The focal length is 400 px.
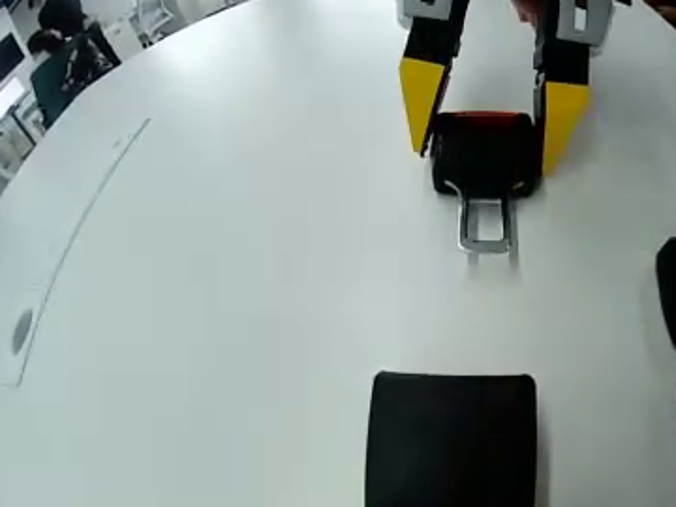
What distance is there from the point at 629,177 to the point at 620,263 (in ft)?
0.20

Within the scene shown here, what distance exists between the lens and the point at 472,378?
0.10 metres

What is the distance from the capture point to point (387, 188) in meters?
0.20

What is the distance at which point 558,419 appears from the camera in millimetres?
115

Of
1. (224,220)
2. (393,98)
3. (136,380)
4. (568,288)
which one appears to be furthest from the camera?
(393,98)

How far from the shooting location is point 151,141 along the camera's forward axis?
1.142ft

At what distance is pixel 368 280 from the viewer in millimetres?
174

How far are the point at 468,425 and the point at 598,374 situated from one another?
2.57 inches

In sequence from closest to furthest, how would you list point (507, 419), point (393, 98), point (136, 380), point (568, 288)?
point (507, 419) < point (568, 288) < point (136, 380) < point (393, 98)

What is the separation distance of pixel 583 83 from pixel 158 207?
268mm

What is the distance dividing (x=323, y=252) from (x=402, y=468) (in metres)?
0.12

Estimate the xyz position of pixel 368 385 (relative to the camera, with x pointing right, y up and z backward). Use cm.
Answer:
(1.1, -5.0, -14.5)

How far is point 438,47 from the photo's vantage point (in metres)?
0.17

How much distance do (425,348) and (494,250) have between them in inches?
2.03

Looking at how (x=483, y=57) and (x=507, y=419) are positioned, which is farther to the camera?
(x=483, y=57)

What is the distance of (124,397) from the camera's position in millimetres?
184

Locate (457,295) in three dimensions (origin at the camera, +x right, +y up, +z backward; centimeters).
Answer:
(4.8, -1.7, -15.7)

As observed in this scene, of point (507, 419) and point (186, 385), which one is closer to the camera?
point (507, 419)

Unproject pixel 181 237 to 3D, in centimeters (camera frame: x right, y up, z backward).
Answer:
(-9.9, 1.4, -23.7)

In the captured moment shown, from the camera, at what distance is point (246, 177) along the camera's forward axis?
0.25 meters

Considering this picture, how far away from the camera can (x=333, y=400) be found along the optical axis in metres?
0.15

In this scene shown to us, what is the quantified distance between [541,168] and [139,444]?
0.769ft

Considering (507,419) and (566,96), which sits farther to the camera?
(566,96)
